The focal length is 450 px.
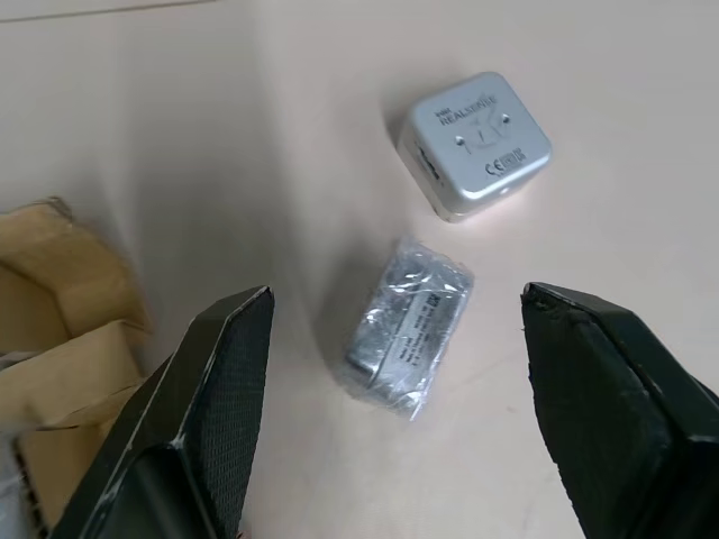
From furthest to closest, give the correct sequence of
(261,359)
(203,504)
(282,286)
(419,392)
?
(282,286) → (419,392) → (261,359) → (203,504)

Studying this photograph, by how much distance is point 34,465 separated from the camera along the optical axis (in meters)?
0.100

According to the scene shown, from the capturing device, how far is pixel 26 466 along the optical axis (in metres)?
0.099

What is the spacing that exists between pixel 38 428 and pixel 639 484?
12.4 centimetres

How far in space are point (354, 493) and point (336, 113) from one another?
14.5 centimetres

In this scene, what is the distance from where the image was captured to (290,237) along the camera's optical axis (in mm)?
167

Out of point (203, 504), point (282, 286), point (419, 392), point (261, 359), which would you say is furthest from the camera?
point (282, 286)

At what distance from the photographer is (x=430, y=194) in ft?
0.565

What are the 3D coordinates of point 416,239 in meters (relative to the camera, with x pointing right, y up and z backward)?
(0.024, 0.010, -0.173)

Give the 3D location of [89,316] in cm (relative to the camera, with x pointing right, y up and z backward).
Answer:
(-8.3, -1.6, -13.8)

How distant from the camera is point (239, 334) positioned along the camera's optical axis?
0.077 metres

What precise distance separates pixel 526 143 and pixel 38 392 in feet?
0.545

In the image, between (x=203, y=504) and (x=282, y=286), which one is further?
(x=282, y=286)

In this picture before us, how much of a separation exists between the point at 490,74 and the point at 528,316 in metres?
0.108

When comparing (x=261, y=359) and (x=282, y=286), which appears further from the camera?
(x=282, y=286)

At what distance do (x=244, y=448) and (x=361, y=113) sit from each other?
0.149m

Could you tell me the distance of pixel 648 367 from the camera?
2.48 inches

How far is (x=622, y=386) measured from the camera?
63 mm

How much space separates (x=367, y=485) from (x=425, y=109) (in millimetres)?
131

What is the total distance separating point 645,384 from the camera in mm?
62

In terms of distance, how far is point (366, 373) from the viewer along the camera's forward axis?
0.127m

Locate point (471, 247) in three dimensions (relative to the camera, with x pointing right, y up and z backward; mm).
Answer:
(45, 7, -174)
